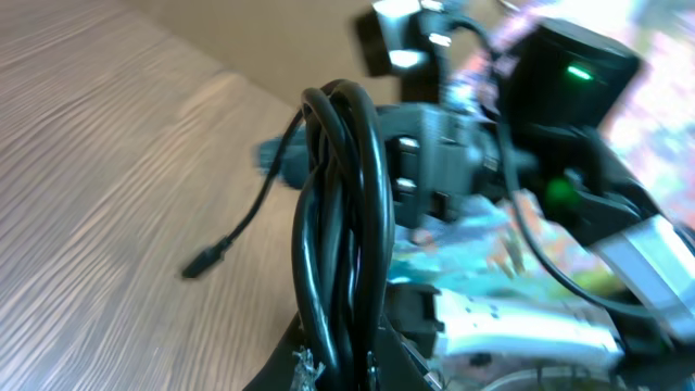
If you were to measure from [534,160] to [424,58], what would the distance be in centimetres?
11.6

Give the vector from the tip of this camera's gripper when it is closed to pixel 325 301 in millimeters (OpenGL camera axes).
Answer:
(-4, 10, 15)

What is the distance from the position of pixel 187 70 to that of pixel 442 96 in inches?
25.67

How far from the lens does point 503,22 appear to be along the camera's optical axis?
0.713 metres

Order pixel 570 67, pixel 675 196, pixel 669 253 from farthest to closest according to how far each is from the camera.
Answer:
pixel 675 196, pixel 669 253, pixel 570 67

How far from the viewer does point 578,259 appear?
3.725 feet

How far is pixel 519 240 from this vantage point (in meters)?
1.124

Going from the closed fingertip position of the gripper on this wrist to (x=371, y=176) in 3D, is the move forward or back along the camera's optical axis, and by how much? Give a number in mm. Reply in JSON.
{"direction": "back", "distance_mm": 17}

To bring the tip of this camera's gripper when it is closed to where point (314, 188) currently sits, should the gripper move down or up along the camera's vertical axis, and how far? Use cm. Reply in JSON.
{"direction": "up", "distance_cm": 3.6}

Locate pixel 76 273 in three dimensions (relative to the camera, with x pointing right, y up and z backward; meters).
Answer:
(-0.295, -0.084, -0.379)

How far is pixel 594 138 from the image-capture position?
0.241 m

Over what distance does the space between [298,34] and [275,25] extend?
5.0 cm

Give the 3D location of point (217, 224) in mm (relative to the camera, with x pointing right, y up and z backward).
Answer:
(-194, -42, -522)

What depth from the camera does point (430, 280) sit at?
4.190ft

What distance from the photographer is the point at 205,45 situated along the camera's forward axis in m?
0.774

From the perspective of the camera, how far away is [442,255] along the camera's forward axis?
119.5cm

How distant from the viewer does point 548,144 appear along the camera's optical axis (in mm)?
250

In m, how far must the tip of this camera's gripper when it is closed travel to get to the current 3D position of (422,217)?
0.105

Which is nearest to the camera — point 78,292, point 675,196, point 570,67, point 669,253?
point 570,67

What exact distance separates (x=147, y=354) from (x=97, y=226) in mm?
167

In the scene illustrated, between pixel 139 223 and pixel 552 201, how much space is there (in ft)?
1.526

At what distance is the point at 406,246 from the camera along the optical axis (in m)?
1.183

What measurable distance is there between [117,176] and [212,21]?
433 millimetres

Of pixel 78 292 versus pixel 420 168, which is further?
pixel 78 292

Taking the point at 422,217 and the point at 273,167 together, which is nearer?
the point at 422,217

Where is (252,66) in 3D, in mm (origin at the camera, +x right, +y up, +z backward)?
(-218, 294, -800)

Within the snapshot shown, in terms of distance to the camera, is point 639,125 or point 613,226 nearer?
point 613,226
